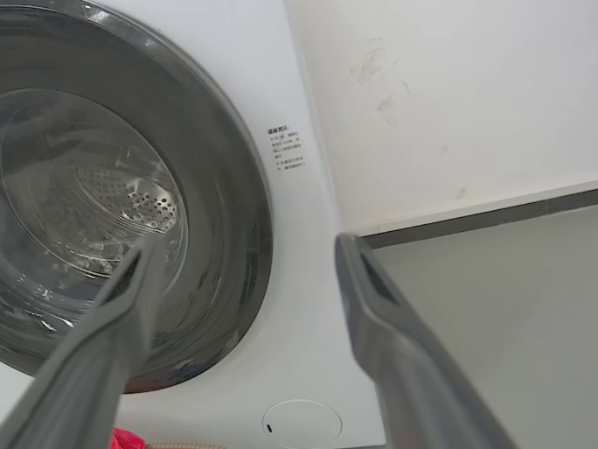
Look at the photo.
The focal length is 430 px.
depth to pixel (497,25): 94 centimetres
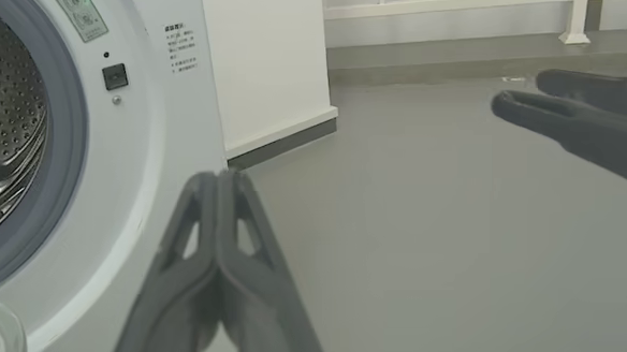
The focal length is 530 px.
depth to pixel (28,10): 41 centimetres
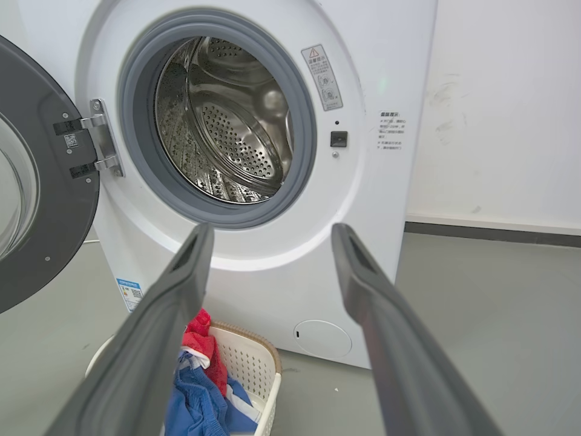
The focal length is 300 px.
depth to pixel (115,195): 57 centimetres
